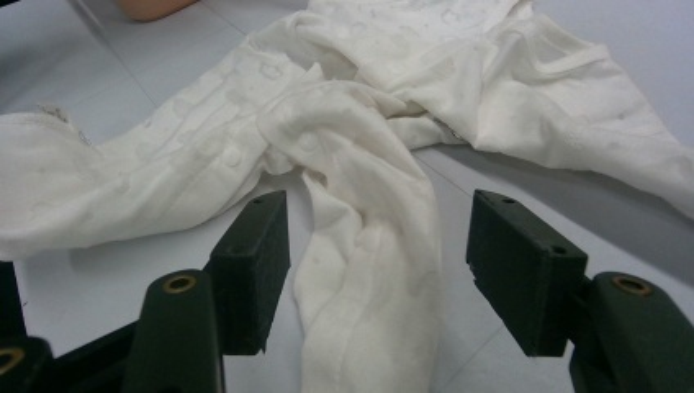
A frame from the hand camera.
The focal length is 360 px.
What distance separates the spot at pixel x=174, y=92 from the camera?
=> Measured from the camera, the spot at pixel x=174, y=92 is 26.1 centimetres away.
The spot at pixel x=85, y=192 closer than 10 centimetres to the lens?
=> No.
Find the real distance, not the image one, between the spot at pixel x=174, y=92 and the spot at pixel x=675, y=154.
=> The distance of the spot at pixel x=174, y=92 from the spot at pixel x=675, y=154 is about 28.6 centimetres.
